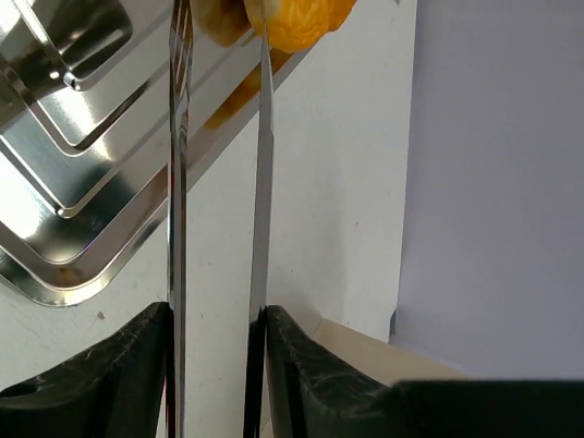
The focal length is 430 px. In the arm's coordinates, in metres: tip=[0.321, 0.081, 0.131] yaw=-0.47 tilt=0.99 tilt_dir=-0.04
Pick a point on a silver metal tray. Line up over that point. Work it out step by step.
Silver metal tray: pixel (29, 128)
Spot straight below the gripper: (32, 230)
Offset right in the picture ≈ 0.010 m
Offset up in the picture ≈ 0.048 m
Picture right, in the arm's axes = (cos(yaw), sin(yaw)) = (cos(-0.47), sin(-0.47)) = (0.892, -0.453)
Picture up, in the arm's axes = (-sin(yaw), cos(yaw)) = (0.453, 0.892)
Move = offset right · picture right + offset up · picture up = 0.010 · (0.892, -0.453) + 0.048 · (0.453, 0.892) = (0.031, 0.038) m
Target = tip + move = (0.321, 0.081) + (0.031, 0.038) = (0.352, 0.119) m
Length of the move = √(0.031² + 0.038²) = 0.049 m
Lined up before moving (within 0.02 m)? 0.049 ≥ 0.02, so no
